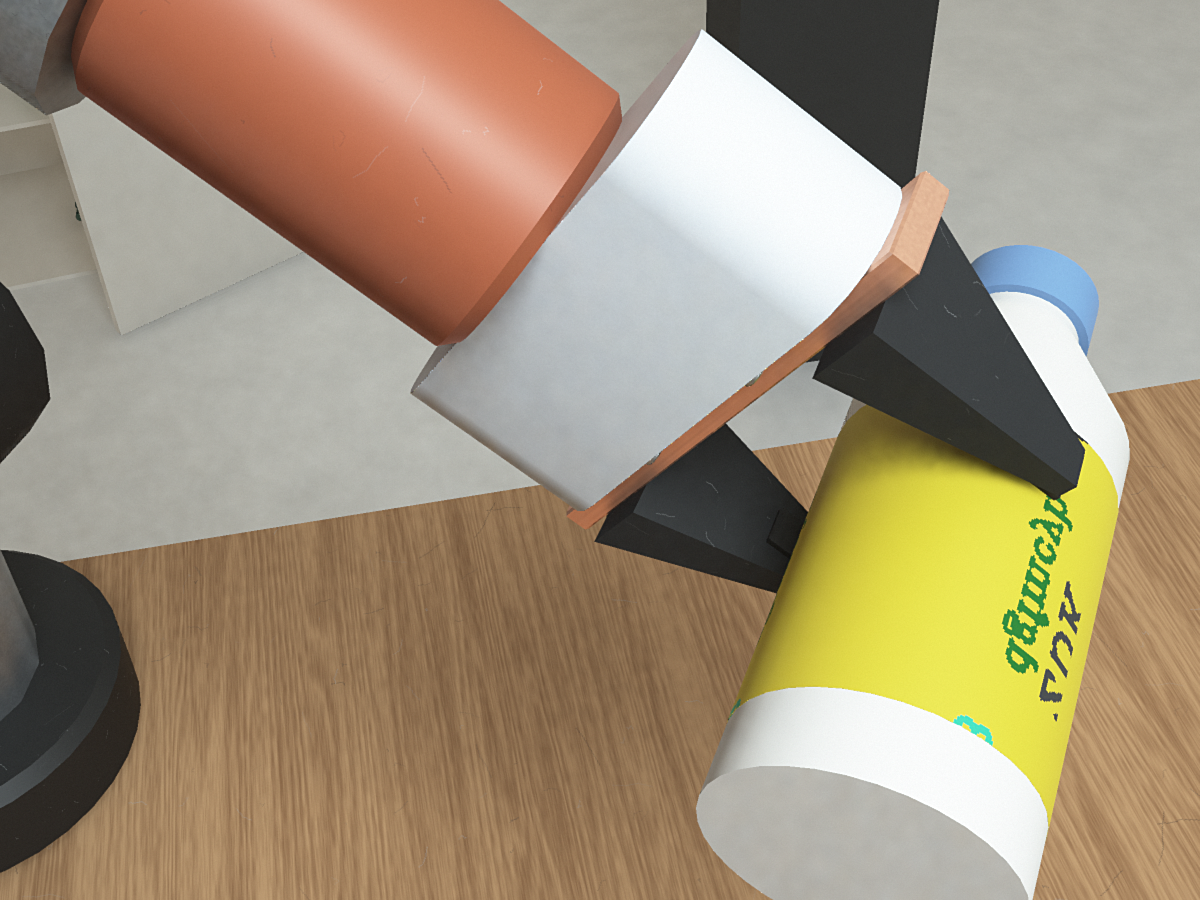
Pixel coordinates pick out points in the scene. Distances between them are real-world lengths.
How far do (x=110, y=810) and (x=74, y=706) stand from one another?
38 mm

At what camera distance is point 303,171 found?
23.7cm

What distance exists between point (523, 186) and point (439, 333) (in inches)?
1.26

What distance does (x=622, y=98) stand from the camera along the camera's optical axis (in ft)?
7.205

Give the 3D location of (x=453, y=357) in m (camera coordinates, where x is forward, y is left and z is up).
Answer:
(0.275, 0.027, 0.017)

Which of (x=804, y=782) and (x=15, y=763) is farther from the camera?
(x=15, y=763)

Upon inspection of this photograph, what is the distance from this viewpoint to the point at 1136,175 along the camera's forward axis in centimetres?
200.8

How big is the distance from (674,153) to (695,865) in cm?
28.1

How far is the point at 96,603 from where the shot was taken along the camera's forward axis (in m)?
0.484

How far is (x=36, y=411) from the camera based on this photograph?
1.389 feet

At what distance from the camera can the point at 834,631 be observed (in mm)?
243

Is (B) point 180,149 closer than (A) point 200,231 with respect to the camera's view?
Yes

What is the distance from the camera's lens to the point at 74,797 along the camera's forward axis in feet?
1.487

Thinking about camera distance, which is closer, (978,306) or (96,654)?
(978,306)

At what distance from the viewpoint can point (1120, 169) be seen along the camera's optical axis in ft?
6.626

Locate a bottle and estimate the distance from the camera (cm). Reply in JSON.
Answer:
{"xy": [927, 644], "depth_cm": 23.7}

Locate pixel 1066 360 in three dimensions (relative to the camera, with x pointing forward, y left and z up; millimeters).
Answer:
(281, -88, 17)

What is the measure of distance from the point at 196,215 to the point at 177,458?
1.069 ft
